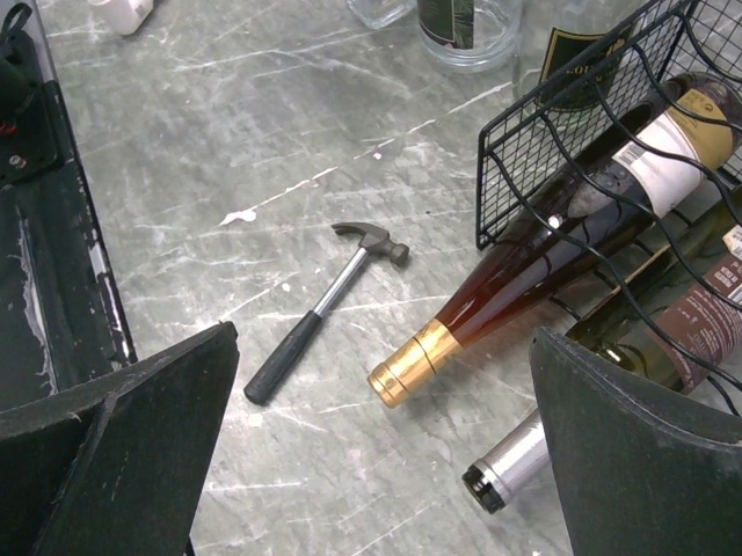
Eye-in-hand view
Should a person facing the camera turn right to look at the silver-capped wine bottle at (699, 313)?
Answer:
No.
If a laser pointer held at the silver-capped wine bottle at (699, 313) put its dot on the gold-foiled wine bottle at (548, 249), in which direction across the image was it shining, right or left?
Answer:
Left.
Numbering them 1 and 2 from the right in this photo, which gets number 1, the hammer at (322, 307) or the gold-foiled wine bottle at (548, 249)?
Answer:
The gold-foiled wine bottle.
